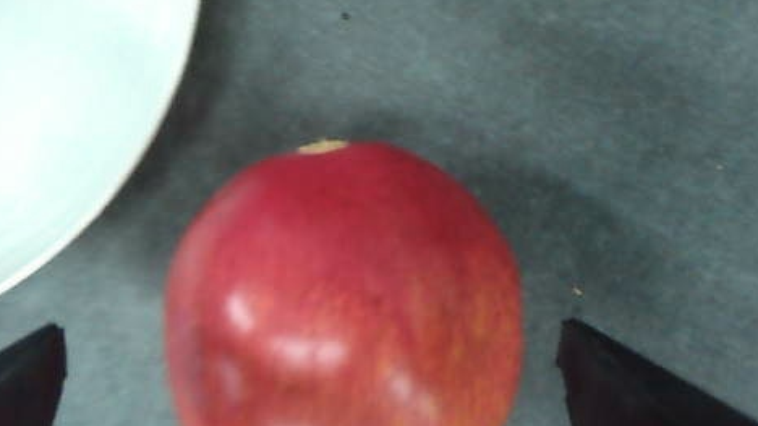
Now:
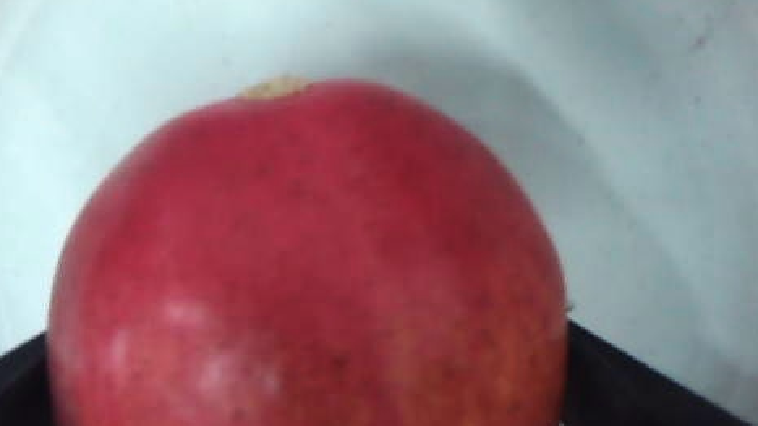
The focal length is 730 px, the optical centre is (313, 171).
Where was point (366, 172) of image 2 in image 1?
moved
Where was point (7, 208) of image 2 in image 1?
out of view
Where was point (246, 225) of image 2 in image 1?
moved
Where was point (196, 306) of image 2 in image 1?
moved
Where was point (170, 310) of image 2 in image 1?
moved
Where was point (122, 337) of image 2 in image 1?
moved
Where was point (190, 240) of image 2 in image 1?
moved
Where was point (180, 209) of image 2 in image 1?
moved
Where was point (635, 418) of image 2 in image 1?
on the gripper
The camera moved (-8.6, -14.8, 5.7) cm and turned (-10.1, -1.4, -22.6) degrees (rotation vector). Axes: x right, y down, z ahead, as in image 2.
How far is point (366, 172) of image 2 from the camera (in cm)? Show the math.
Match in image 1: it moved, so can't triangulate
Depth by eye ≈ 9.0 cm
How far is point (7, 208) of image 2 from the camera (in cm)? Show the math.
Match in image 1: out of view, so can't triangulate
Depth by eye ≈ 16.1 cm
